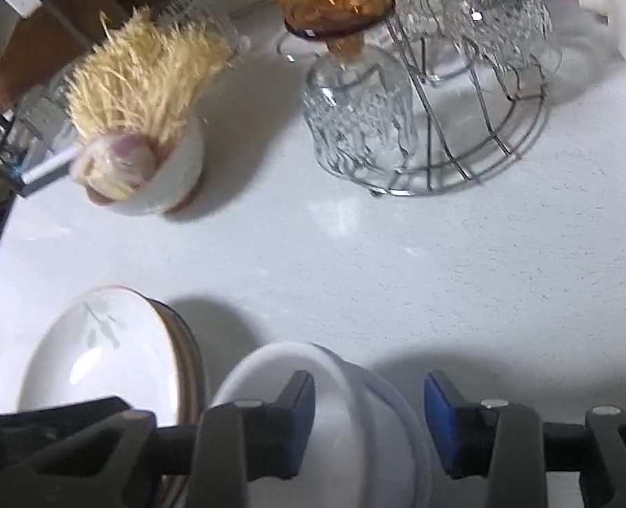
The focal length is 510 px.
Which of these two is further from the camera: pixel (x=402, y=77), pixel (x=274, y=163)?
a) pixel (x=402, y=77)
b) pixel (x=274, y=163)
Answer:
b
Say which is more distant from the camera: pixel (x=525, y=146) or pixel (x=303, y=138).
a) pixel (x=525, y=146)
b) pixel (x=303, y=138)
Answer:
b
Figure out the depth difference between pixel (x=400, y=308) and the closer pixel (x=539, y=410)
a) 1.5 cm
b) 3.1 cm
c) 6.4 cm
d) 0.7 cm
Answer:
c
From this vantage point, how far off is pixel (x=281, y=33)?
a) 88.9 cm
b) 49.6 cm
Answer:
b
